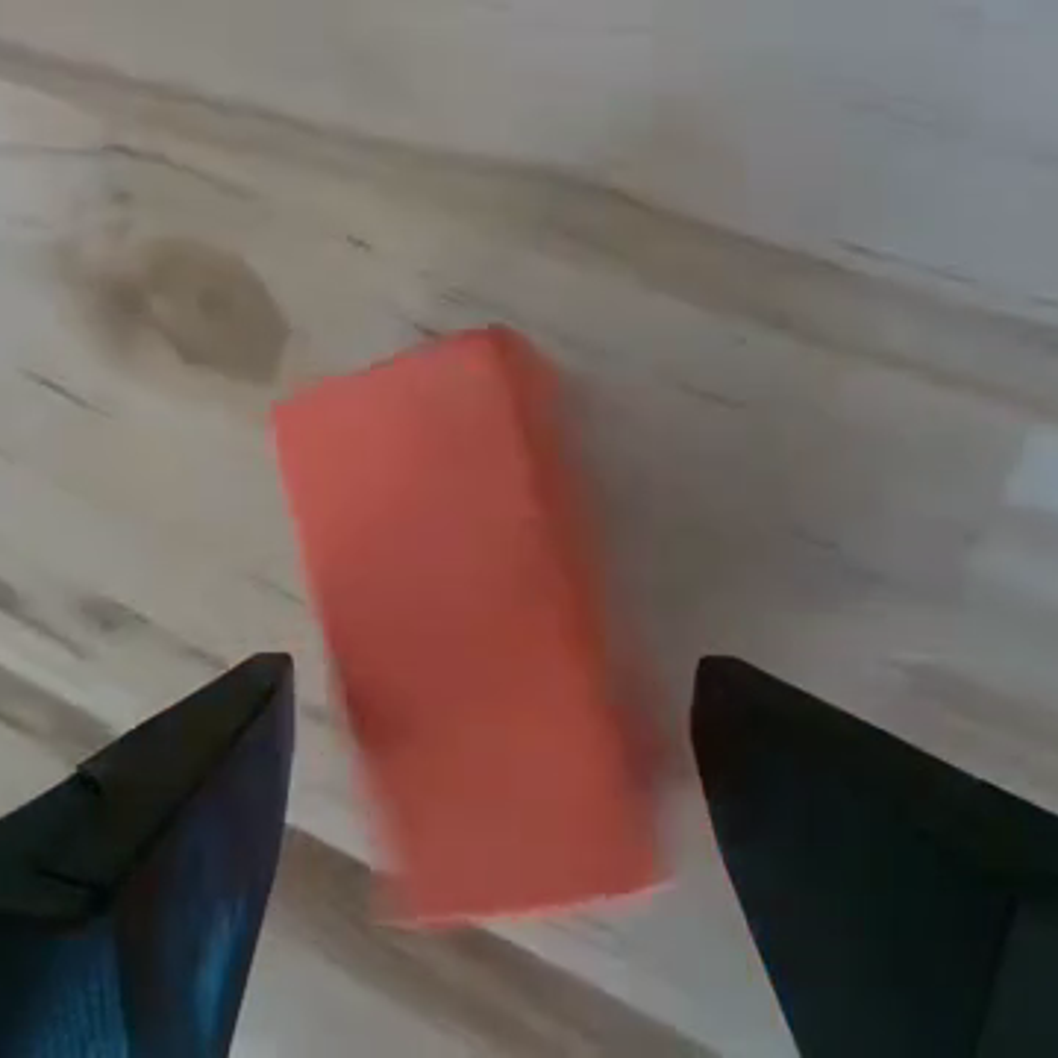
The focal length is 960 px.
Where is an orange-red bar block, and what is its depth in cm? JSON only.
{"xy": [462, 630], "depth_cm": 10.1}
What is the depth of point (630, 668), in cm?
12.6
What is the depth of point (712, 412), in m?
0.122
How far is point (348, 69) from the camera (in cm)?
13.4
